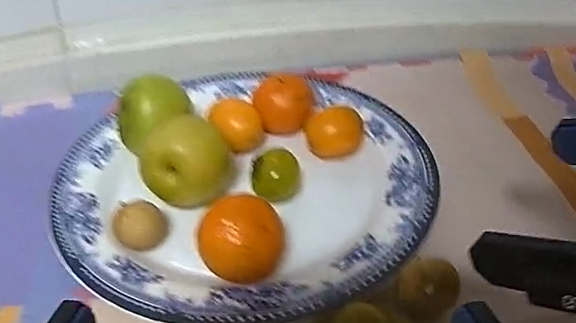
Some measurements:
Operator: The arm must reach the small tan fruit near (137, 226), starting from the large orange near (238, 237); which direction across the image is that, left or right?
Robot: left
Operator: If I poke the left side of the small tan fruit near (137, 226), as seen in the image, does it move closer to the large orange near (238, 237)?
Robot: yes
